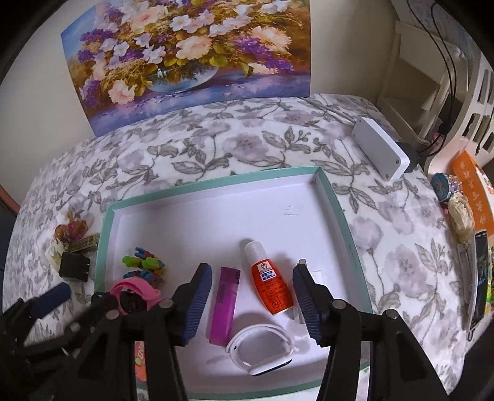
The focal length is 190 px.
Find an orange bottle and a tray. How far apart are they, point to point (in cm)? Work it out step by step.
Orange bottle: at (272, 283), depth ~ 16.5 cm
Tray: at (334, 200), depth ~ 19.8 cm
Offset in the image plane ~ 10.9 cm
Depth offset = 19.8 - 16.5 = 3.3 cm
Total distance = sqrt(offset in the image plane**2 + depth offset**2) = sqrt(10.9**2 + 3.3**2) = 11.4 cm
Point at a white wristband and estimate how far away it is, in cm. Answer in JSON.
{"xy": [261, 348], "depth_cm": 15.2}
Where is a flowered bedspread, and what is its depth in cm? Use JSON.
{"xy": [216, 147], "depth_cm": 28.7}
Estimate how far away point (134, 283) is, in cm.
13.7
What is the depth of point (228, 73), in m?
0.314
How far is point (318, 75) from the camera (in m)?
0.357
